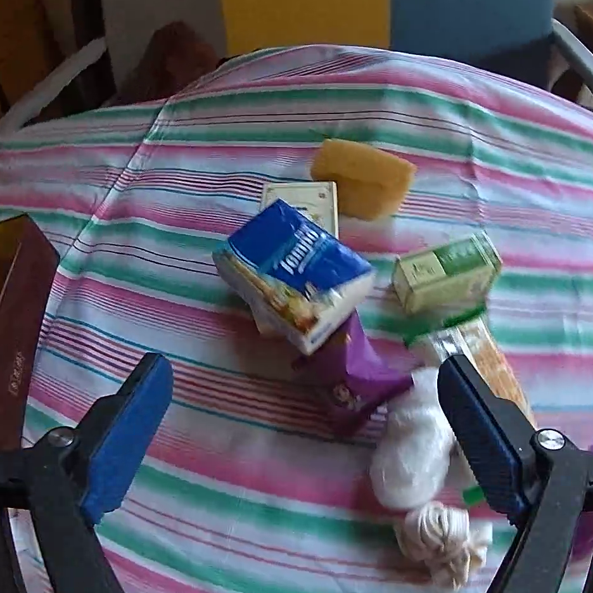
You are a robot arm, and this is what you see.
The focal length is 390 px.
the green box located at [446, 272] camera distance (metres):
0.214
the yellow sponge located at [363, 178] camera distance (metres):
0.252
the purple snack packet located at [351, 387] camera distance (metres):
0.183
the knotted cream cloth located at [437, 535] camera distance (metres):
0.127
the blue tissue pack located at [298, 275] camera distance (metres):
0.176
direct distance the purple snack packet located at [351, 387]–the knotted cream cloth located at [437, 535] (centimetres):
8.5
